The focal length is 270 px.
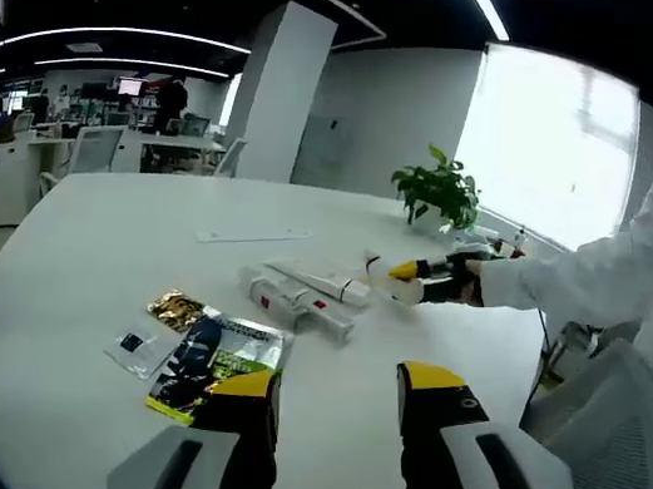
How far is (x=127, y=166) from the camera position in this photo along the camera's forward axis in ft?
5.560

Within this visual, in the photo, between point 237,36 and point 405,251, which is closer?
point 405,251

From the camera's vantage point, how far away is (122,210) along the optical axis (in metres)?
0.489

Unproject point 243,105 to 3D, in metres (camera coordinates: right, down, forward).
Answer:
(-0.999, -1.640, 2.744)

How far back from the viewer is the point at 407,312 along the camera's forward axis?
1.440ft

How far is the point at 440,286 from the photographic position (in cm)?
40.1

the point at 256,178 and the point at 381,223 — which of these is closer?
the point at 381,223

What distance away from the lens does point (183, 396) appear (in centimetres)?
18.7

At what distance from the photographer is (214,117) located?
512.5cm

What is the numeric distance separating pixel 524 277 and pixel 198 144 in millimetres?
2696

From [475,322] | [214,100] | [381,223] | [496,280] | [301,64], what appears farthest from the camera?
[214,100]

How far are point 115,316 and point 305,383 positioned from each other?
9.40 inches

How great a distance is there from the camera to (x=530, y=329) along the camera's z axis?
47.8 cm

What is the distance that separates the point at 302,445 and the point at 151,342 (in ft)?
0.618

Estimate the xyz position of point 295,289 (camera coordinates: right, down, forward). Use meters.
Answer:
(-0.044, 0.063, 0.369)

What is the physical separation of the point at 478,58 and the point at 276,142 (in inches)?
101.94

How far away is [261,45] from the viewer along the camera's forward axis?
99.69 inches

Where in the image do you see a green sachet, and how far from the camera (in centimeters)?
[216, 365], 23.3 centimeters
